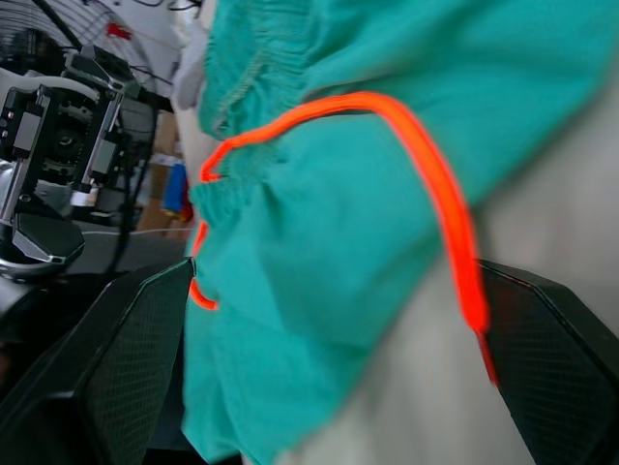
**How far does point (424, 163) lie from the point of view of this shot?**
9.0 cm

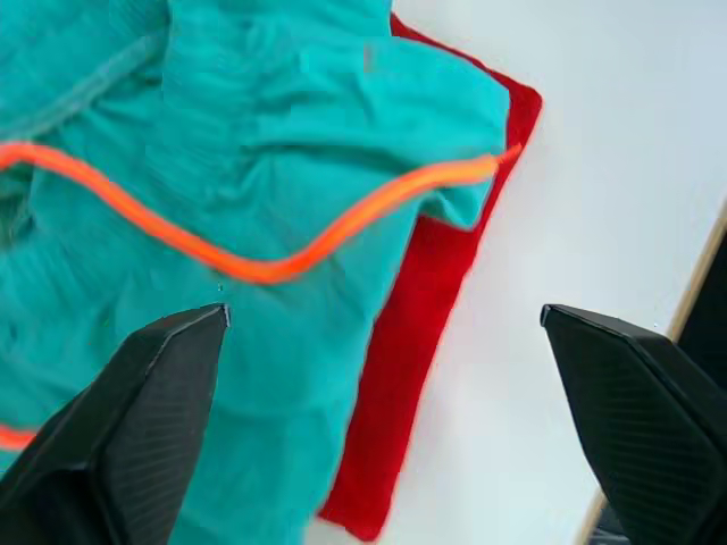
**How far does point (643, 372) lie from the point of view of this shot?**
7.0 cm

